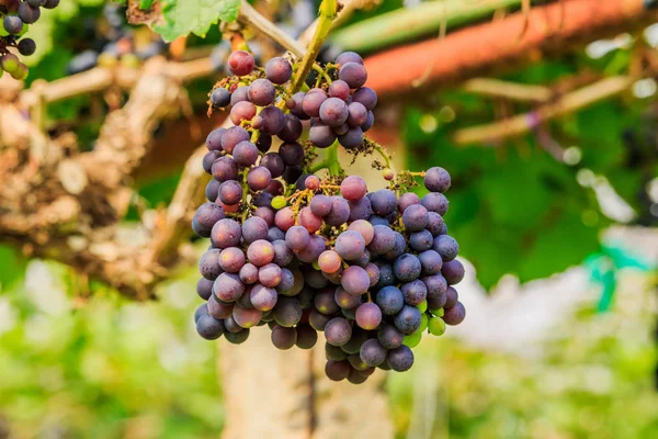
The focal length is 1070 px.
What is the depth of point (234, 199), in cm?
54.9
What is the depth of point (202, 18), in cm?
59.2
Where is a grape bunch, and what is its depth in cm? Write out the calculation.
Pixel: (317, 229)
Endpoints: (228, 58), (399, 371)
Apparent span = sqrt((399 - 228)**2 + (371 - 58)**2) = 357 px
True span ~ 18.5 cm
Distance from the camera = focal length * true span / apparent span = 1070 * 18.5 / 357 = 55.4 cm
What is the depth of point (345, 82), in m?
0.560
